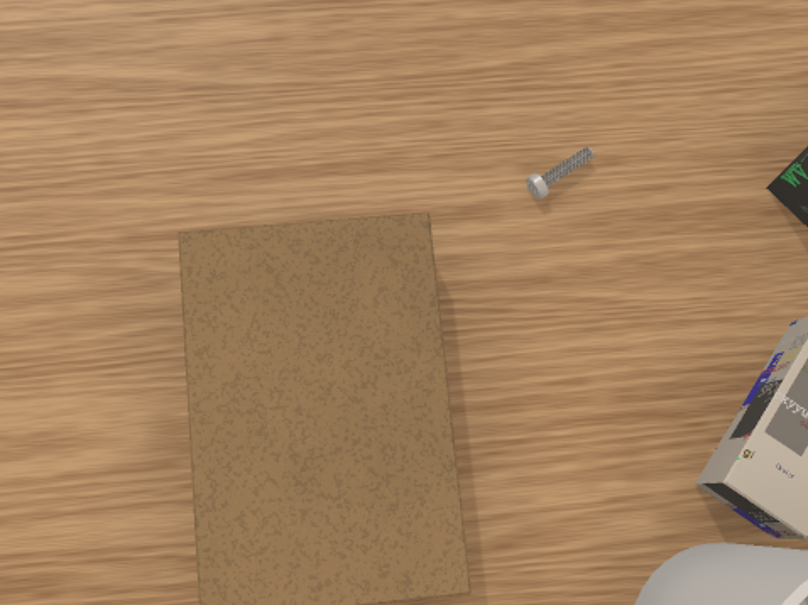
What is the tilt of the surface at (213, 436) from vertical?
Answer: 90°
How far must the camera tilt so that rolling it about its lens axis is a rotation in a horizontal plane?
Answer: 11°
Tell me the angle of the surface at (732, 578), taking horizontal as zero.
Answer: 90°
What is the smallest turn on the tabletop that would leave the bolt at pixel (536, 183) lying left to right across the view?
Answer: 34°
